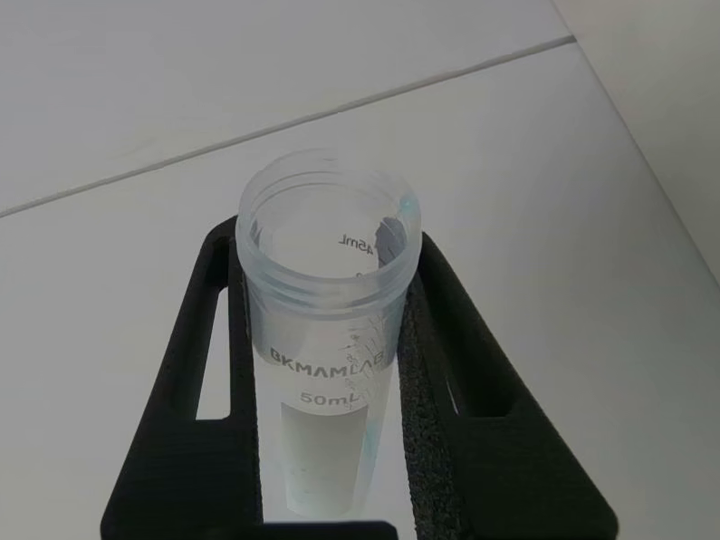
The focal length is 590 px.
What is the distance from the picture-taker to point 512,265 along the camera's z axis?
1.165ft

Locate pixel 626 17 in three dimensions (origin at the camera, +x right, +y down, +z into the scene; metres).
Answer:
(0.146, -0.140, 0.345)

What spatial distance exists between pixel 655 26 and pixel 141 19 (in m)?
0.362

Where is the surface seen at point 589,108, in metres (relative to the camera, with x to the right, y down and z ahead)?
(0.141, -0.101, 0.386)

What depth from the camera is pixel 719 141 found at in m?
0.316

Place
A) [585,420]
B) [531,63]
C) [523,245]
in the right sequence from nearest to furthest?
[585,420] → [523,245] → [531,63]

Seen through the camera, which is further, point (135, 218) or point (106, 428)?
point (135, 218)

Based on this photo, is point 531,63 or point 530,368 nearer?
point 530,368

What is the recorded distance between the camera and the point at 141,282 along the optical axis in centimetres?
37.6

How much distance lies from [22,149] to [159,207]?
0.442ft

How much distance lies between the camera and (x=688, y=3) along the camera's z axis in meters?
0.300

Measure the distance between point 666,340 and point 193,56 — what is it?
1.202 feet

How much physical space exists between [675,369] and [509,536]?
296mm

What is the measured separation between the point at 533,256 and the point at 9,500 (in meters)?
0.348

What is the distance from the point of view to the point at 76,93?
43.4cm

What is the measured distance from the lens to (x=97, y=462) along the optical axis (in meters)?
0.337

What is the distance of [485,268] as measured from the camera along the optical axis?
1.170 feet

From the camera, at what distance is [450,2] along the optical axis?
1.423 ft

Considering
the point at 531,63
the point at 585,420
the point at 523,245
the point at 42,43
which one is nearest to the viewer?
the point at 585,420

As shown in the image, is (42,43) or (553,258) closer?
(553,258)

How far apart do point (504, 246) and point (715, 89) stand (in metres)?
0.125

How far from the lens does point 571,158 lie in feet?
1.233

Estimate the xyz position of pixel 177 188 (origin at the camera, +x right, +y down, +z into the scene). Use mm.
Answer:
(-130, -58, 399)
